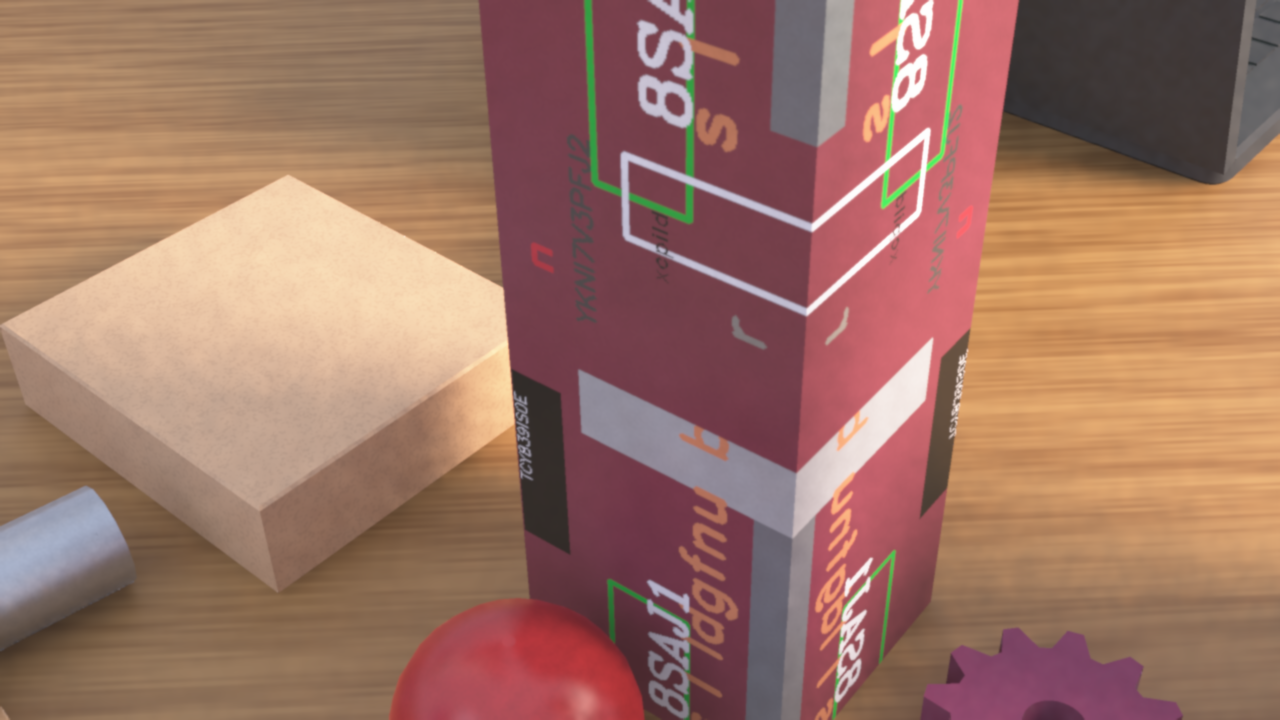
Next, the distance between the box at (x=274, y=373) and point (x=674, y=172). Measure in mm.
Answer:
approximately 184 mm
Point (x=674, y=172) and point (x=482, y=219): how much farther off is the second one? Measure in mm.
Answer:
approximately 260 mm
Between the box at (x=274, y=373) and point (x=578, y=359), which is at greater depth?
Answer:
the box at (x=274, y=373)
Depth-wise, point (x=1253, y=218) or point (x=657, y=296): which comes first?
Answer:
point (x=657, y=296)
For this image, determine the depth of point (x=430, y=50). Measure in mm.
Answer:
approximately 622 mm
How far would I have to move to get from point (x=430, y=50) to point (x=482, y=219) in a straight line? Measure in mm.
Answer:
approximately 125 mm
